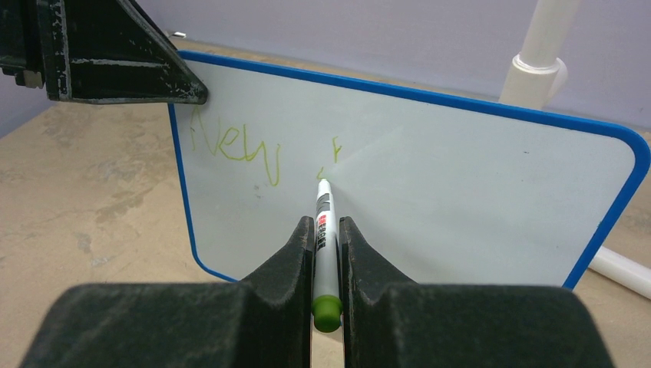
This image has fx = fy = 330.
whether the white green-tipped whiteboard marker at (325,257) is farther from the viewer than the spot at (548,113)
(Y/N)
N
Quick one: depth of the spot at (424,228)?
Maybe 21.5 cm.
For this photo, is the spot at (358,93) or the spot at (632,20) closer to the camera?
That's the spot at (358,93).
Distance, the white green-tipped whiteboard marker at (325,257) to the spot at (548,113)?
Approximately 13.0 cm.
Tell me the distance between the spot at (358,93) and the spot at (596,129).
roughly 11.8 cm
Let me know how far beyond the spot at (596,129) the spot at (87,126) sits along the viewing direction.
37.3 cm more distance.
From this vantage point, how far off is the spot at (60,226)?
The depth is 40.4 cm.
